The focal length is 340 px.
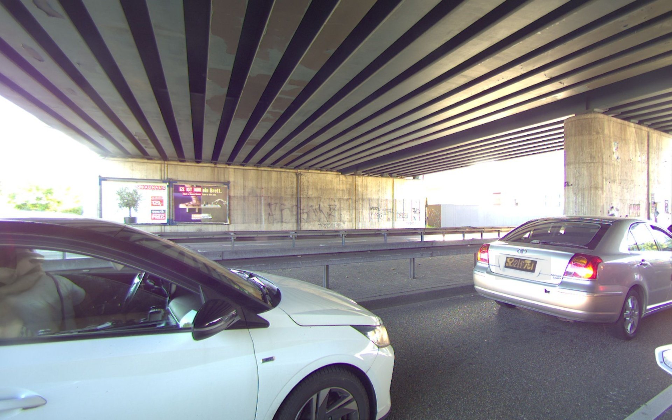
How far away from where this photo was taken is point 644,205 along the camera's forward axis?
14186 mm

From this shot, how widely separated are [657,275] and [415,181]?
29.9 meters

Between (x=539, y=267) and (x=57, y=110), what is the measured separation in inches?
636

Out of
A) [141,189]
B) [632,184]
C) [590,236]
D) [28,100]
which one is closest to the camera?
[590,236]

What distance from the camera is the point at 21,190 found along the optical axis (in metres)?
41.7

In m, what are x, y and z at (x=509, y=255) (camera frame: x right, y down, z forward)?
(2.25, 0.54, 4.52)

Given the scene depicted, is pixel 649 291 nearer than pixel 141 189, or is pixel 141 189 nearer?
pixel 649 291

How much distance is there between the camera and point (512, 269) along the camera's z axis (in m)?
4.49

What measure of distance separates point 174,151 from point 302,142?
10.3 m

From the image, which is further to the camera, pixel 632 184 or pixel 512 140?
pixel 512 140

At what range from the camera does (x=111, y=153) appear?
2456 centimetres

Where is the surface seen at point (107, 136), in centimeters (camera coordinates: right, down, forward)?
(-1283, -407, 1911)

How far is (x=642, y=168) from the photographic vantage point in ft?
46.4

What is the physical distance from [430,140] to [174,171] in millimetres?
16812

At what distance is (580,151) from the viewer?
1222 centimetres

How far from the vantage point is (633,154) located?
13.6 meters

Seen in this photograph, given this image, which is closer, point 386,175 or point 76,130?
point 76,130

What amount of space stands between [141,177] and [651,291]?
80.0 ft

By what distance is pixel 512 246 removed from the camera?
14.9 feet

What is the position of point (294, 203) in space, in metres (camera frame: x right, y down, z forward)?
(-3.54, -0.69, 27.41)

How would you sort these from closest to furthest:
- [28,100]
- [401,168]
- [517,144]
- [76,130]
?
[28,100], [76,130], [517,144], [401,168]

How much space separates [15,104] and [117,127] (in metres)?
5.00

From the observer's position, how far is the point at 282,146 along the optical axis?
20.2 meters
